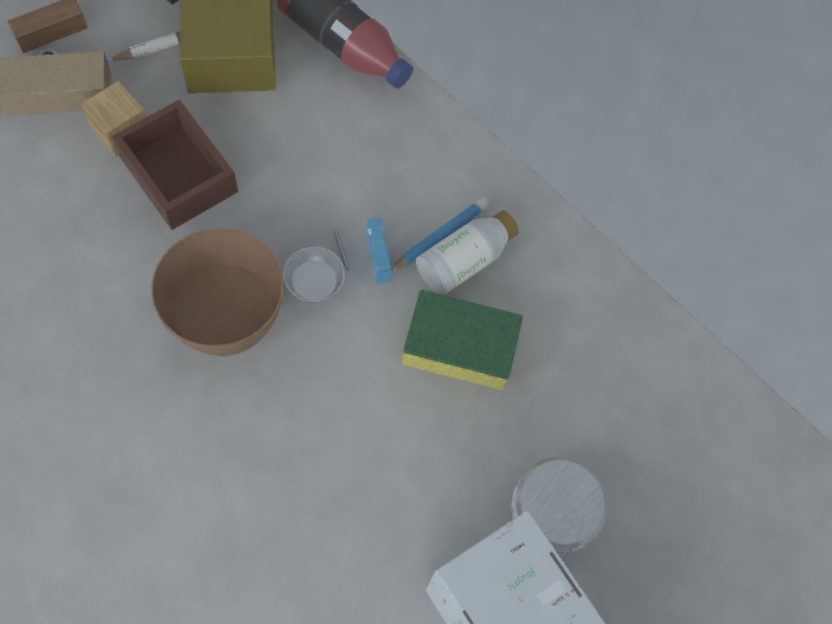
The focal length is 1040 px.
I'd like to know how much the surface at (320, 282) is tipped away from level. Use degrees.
0°
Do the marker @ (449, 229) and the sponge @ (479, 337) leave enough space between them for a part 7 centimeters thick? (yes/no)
No
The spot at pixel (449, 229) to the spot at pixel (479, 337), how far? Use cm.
14 centimeters
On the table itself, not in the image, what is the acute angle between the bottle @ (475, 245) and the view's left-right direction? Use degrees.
38°
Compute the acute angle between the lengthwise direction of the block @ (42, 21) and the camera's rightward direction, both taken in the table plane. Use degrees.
30°
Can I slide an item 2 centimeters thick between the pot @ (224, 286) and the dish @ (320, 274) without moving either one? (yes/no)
No
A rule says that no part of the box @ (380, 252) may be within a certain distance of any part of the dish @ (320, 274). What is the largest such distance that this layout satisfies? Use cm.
3 centimeters
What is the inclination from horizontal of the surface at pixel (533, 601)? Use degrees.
0°
